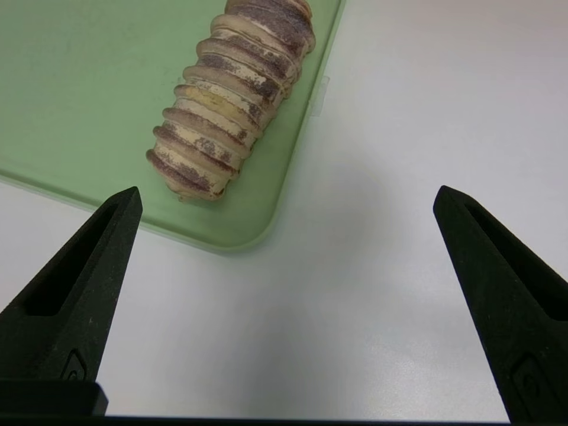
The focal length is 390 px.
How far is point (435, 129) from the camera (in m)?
0.249
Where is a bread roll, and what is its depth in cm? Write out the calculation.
Pixel: (232, 101)
Opposite edges: (188, 66), (273, 118)
Size in the image = √((273 - 188)² + (118 - 66)²) = 100 px
Actual size ≈ 6.4 cm
Depth = focal length × actual size / size in the image = 390 × 6.4 / 100 = 25.0 cm
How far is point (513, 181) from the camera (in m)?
0.234
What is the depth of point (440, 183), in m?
0.243
